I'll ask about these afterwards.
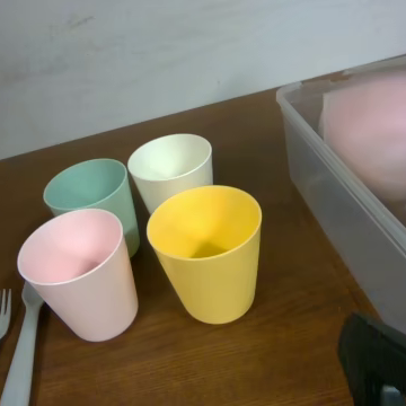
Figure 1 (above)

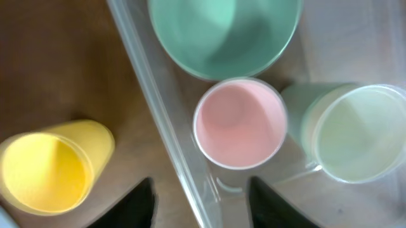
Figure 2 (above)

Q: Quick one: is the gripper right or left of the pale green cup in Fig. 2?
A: left
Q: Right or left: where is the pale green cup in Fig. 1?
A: left
